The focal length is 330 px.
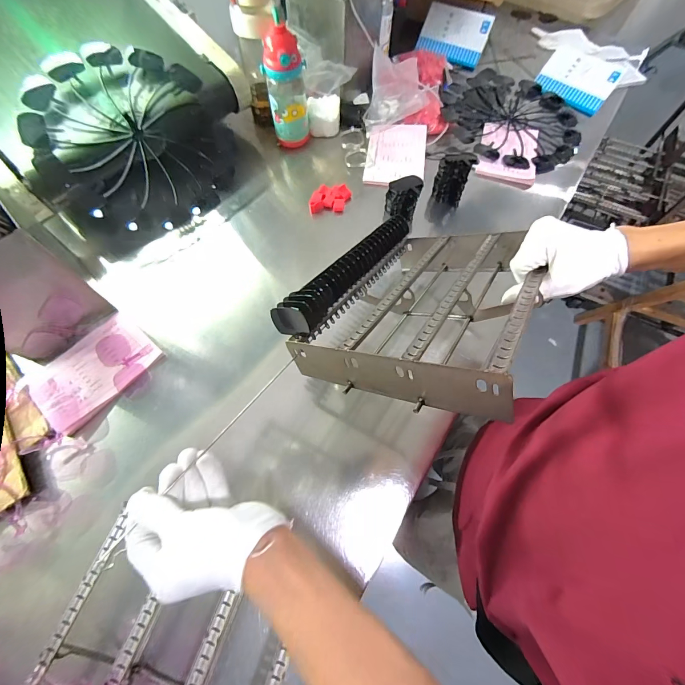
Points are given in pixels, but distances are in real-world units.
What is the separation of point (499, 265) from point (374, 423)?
1.215ft

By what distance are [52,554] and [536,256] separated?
2.329 feet

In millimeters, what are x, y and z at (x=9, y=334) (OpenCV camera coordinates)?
(-520, -12, 522)

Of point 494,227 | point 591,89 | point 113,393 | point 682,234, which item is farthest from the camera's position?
point 494,227

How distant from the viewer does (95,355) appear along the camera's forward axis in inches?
21.32

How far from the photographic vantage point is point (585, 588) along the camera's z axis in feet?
0.775

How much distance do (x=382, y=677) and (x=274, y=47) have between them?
85.8cm

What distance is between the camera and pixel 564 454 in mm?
307

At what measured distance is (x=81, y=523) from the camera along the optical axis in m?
0.456

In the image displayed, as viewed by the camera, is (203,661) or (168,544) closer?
(168,544)

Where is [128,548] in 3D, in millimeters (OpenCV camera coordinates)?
(-182, 175, 283)

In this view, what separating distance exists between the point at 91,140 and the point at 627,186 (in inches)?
57.16

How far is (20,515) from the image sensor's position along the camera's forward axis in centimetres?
44.8

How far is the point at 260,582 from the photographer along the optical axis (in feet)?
0.820

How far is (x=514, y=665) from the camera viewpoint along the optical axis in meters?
0.378

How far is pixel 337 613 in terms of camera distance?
25.2 cm

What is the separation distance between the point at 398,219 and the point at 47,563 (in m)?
0.696

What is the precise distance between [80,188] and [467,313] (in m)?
0.665

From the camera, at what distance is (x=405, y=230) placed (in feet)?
1.812

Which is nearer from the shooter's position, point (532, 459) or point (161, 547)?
point (161, 547)

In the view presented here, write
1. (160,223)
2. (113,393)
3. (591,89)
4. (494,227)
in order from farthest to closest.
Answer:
(494,227), (591,89), (160,223), (113,393)

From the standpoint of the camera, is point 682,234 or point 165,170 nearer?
point 682,234

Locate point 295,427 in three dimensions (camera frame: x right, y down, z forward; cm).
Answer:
(-18.5, 33.9, 132.6)
